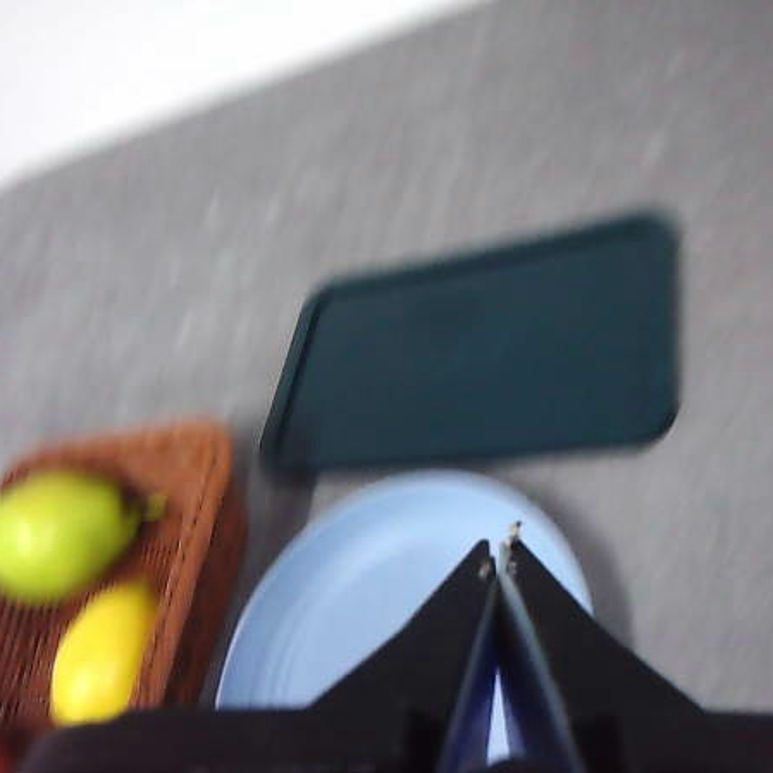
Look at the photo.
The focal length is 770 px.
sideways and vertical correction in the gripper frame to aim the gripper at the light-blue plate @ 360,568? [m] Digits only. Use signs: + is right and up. (-0.075, -0.158)
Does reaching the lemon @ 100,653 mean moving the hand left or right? left
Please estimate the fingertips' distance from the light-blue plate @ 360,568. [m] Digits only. 0.308
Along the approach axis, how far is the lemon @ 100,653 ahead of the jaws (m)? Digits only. 0.229
